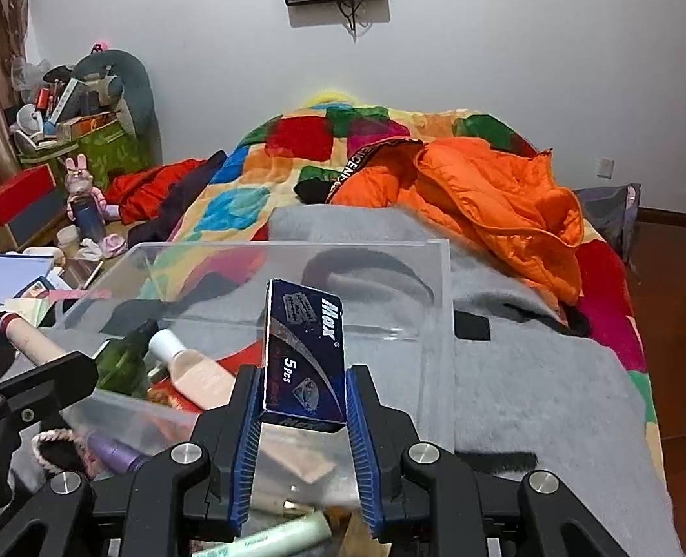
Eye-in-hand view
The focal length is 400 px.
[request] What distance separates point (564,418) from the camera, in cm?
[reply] 21.8
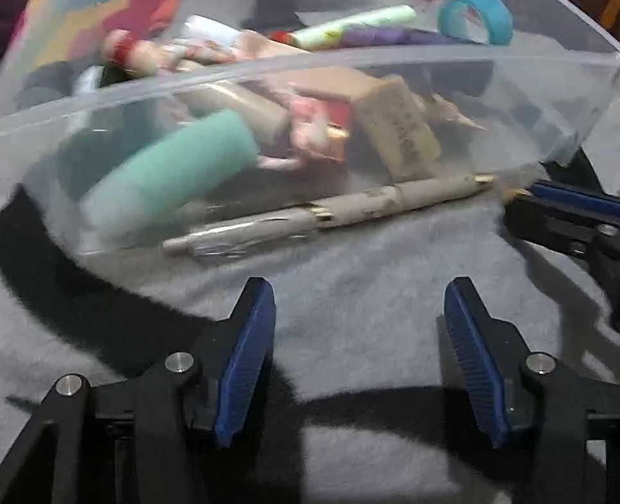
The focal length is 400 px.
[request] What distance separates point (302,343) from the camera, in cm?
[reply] 12.9
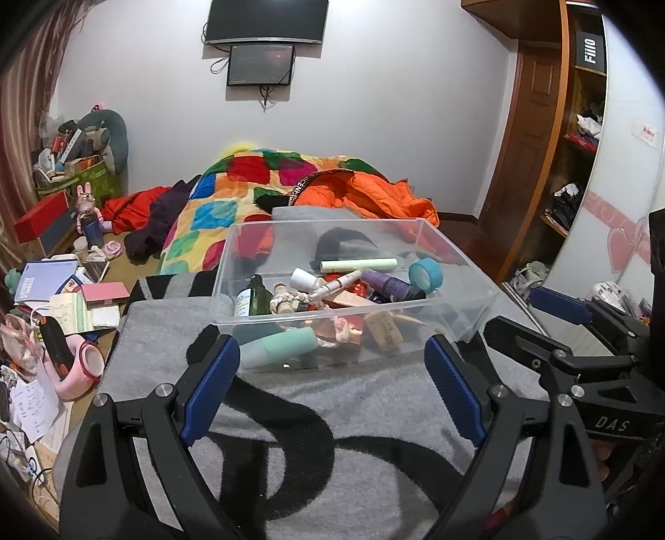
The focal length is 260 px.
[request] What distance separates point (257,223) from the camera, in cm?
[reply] 28.8
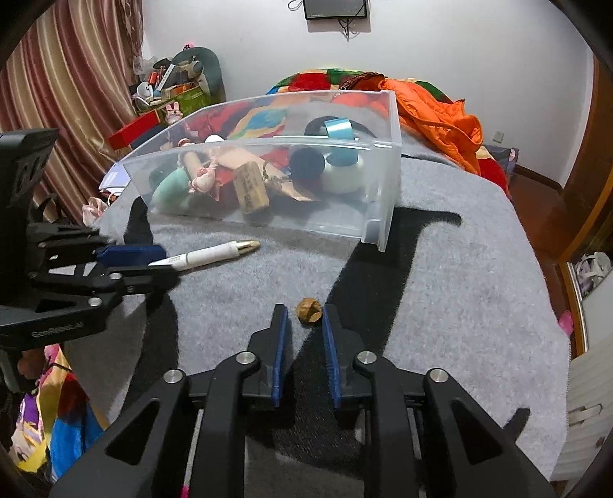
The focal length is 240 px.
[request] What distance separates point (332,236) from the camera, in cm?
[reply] 16.9
